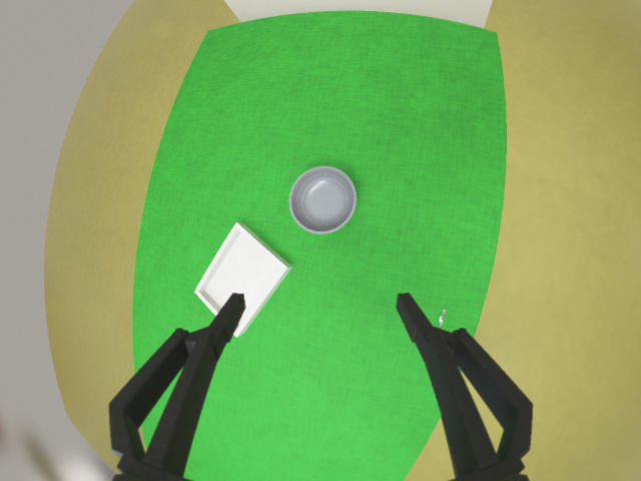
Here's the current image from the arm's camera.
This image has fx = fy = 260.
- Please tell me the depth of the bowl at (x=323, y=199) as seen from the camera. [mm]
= 345
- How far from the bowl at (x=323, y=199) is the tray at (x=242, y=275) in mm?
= 162
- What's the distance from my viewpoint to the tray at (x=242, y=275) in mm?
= 374
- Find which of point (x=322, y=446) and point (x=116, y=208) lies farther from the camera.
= point (x=116, y=208)
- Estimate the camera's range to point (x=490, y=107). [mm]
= 290
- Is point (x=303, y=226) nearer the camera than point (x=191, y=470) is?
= Yes
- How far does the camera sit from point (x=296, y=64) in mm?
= 369
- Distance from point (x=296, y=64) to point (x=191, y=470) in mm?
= 928
